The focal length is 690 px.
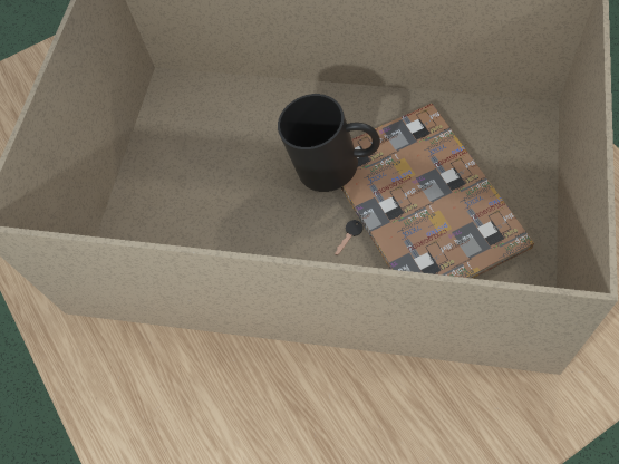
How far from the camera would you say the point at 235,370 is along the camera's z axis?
0.811 meters

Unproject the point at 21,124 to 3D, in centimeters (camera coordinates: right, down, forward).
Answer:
(-29.6, -11.0, 73.3)

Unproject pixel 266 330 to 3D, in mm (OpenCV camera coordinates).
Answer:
(-50, 115, 800)

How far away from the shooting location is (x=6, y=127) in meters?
1.020

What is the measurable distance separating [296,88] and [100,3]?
0.280 meters

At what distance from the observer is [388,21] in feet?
2.876

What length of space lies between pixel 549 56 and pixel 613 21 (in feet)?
4.828

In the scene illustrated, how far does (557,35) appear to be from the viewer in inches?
33.18

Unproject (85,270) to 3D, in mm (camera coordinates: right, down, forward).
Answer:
(-230, 40, 724)

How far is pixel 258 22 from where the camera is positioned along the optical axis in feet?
3.026

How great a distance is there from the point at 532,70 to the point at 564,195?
18.7 centimetres

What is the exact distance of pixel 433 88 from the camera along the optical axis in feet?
3.187

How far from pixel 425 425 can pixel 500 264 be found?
220 mm

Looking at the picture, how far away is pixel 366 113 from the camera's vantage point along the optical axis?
0.968 meters

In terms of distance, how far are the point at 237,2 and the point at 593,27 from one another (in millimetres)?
439

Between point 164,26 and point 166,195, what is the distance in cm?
23.4

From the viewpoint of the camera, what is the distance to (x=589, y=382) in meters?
0.761

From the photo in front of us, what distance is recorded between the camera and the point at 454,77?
94.3 centimetres
